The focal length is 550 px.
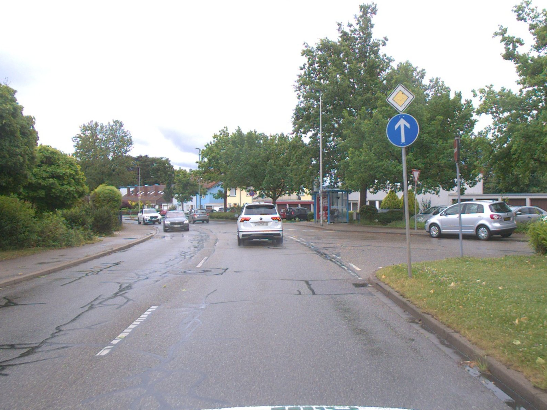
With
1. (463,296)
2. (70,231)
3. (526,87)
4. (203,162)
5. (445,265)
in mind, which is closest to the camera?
(463,296)

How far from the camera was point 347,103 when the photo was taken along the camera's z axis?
3859 cm

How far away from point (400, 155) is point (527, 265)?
21.3 m

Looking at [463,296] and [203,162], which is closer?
[463,296]

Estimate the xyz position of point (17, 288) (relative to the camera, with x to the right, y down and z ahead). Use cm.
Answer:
(-511, 160, 1118)

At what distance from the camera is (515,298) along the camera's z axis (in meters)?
7.13

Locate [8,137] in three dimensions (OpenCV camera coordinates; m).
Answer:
(-7.54, -1.84, 15.86)

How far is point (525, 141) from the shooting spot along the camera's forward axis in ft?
92.5

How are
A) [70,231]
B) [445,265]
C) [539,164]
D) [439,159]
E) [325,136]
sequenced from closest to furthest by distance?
[445,265], [70,231], [539,164], [439,159], [325,136]

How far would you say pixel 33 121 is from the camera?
17423 millimetres

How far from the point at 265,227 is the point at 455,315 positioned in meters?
14.8

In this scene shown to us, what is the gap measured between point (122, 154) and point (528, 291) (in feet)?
221

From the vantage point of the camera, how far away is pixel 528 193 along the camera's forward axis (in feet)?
157

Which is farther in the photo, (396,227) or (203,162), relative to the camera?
(203,162)

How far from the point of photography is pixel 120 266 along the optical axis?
604 inches

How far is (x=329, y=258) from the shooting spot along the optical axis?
15.9 metres

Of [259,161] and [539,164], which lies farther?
[259,161]

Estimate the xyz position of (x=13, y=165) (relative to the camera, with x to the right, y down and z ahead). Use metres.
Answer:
(-7.58, -1.10, 16.26)

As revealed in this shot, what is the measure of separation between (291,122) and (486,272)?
34.6m

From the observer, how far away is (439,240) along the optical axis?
2331cm

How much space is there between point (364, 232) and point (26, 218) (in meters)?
17.1

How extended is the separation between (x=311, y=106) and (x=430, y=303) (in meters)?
35.1

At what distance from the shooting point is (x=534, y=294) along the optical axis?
7.76 metres
